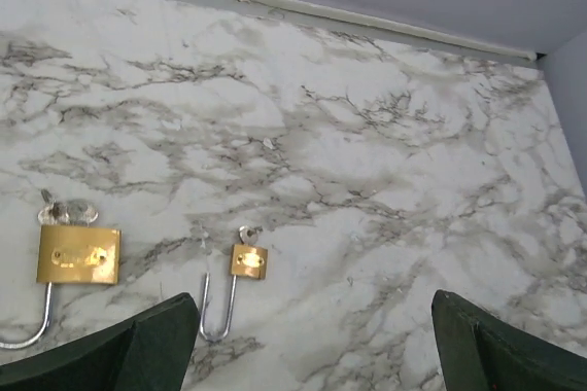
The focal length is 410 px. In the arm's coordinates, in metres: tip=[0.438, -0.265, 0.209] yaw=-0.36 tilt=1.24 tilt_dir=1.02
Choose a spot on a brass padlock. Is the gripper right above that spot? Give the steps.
Brass padlock: at (76, 254)
Where the gripper would land: (203, 342)
Gap right in the image: about -0.093 m
Gap up in the image: about 0.053 m
Image right, in the arm's axes = (cos(yaw), sin(yaw)) = (cos(-0.36), sin(-0.36)) = (0.936, -0.352)
Image up, in the arm's axes = (-sin(yaw), cos(yaw)) = (0.352, 0.936)
Move = gap right * image right + gap up * image up = -0.093 * (0.936, -0.352) + 0.053 * (0.352, 0.936) = (-0.068, 0.082) m
Target = tip + move = (0.438, -0.265) + (-0.068, 0.082) = (0.370, -0.183) m
Length of the move = sqrt((-0.068)^2 + 0.082^2) = 0.107 m
Lined up (within 0.02 m)? 0.107 >= 0.02, so no
